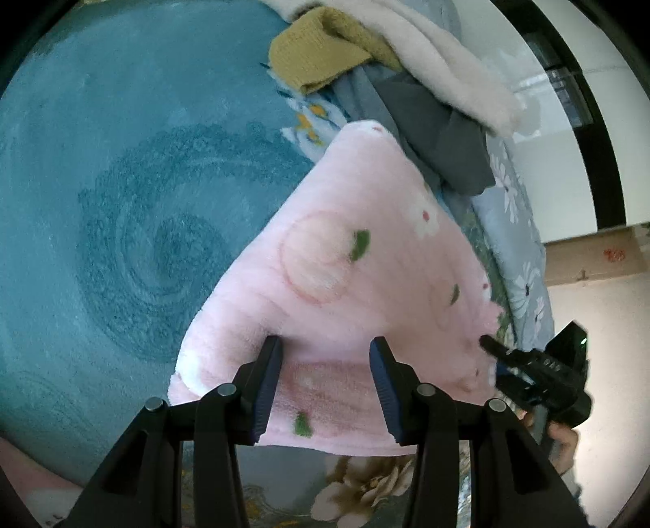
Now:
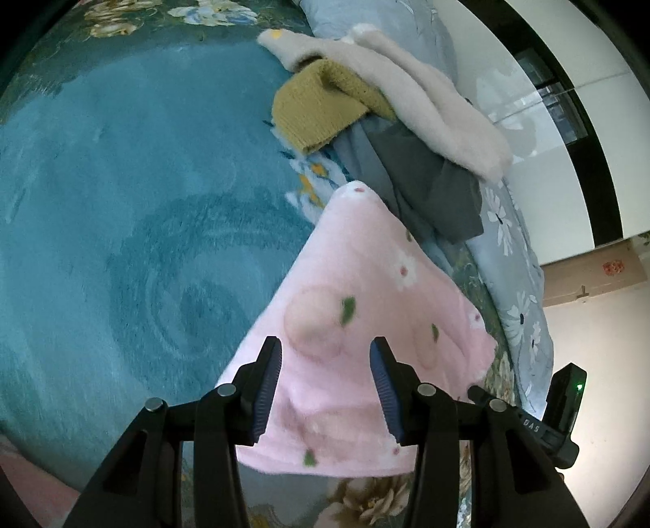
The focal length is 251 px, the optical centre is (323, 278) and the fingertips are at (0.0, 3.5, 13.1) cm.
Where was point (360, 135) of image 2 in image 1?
[363, 80]
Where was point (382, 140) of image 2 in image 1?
[386, 87]
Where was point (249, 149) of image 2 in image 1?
[242, 88]
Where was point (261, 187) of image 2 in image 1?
[254, 122]
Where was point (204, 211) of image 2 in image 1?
[189, 142]
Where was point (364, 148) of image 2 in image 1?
[367, 93]
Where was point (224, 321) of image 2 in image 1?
[204, 257]
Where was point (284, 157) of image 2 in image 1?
[281, 96]
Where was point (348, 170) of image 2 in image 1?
[350, 114]
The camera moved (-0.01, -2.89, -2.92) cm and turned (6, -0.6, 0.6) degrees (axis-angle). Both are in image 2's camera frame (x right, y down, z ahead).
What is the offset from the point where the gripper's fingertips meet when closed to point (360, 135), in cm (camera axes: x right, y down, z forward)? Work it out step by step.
Same point in image 1: (363, 80)
Lens distortion: too large to triangulate
Depth ~ 26.5 cm
Right of the camera ~ 4.4 cm
Down from the camera ~ -17.2 cm
From the fingertips = (right, down, depth) - fingertips = (4.4, -17.2, 26.5) - (0.0, 3.5, 13.1) = (4.4, -20.7, 13.4) cm
Is that point where the fingertips would close? no
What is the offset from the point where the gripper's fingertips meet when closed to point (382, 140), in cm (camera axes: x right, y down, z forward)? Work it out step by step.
Same point in image 1: (386, 87)
Lens distortion: too large to triangulate
Depth ~ 26.5 cm
Right of the camera ~ 7.1 cm
Down from the camera ~ -16.7 cm
From the fingertips = (right, down, depth) - fingertips = (7.1, -16.7, 26.5) - (0.0, 3.5, 13.1) = (7.1, -20.2, 13.4) cm
Is that point where the fingertips would close? no
